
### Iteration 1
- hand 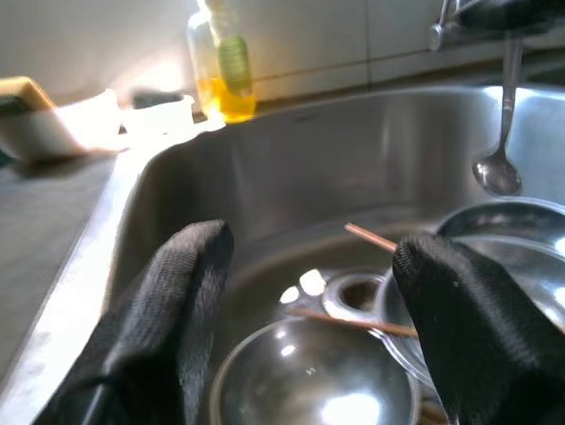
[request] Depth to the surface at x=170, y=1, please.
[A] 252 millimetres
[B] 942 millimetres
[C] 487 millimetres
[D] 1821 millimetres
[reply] C

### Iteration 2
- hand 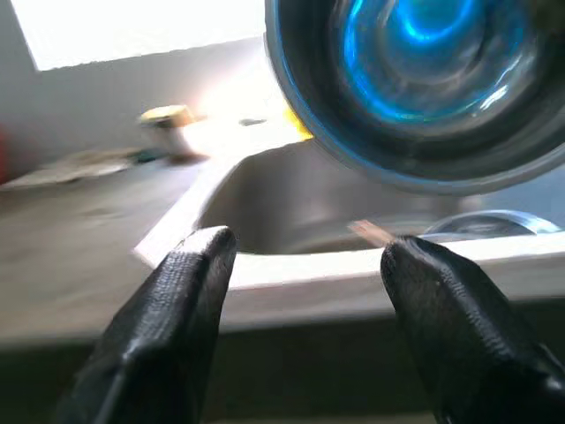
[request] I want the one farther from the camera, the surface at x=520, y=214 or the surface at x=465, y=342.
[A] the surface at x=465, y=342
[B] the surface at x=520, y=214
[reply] B

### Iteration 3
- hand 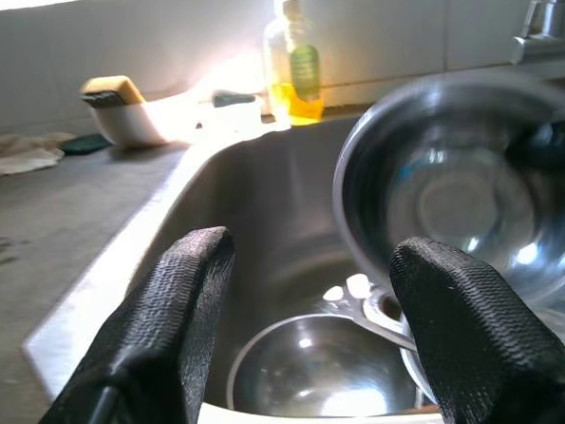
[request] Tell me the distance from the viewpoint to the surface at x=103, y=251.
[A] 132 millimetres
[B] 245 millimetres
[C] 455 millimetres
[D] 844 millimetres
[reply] B
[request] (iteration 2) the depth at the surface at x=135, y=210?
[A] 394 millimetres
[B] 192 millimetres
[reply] A

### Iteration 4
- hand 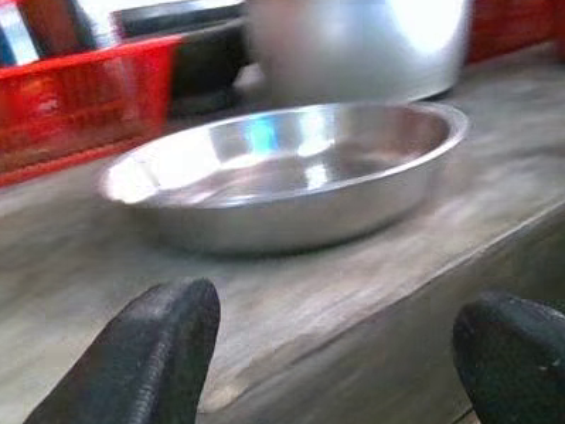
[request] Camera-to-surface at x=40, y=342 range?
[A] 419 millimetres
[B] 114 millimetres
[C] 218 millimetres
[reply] C
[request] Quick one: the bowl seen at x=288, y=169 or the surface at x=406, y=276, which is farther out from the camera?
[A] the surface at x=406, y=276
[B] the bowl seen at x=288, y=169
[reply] B
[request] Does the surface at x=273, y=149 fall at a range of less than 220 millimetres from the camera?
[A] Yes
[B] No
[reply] B
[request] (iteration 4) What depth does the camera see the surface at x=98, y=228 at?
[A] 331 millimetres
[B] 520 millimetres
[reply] A
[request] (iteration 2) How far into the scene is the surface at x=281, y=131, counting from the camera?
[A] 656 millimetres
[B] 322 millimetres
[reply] A
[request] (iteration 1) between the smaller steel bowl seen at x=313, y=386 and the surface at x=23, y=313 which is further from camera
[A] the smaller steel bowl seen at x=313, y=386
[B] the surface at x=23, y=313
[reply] A
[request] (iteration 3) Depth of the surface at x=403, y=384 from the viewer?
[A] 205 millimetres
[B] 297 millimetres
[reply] B
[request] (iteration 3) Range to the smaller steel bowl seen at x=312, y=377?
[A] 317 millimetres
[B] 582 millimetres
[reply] A
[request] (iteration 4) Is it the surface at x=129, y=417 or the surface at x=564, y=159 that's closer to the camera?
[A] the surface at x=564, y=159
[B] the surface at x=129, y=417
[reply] B
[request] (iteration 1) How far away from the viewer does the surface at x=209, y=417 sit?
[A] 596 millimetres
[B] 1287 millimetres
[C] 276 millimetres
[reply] C
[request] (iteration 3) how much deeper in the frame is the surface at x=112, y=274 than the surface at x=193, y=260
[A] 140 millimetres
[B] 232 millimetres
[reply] A
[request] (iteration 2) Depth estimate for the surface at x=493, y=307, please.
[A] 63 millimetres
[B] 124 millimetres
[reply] A
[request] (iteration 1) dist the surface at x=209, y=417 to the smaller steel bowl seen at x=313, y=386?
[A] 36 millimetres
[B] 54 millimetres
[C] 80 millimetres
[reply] C
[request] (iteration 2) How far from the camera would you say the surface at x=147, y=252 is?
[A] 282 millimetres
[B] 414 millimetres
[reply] A
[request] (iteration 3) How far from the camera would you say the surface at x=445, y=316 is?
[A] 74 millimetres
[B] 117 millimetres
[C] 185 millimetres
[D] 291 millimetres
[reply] A
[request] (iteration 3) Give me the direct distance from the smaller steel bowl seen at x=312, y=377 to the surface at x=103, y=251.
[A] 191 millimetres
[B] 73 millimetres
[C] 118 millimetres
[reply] A
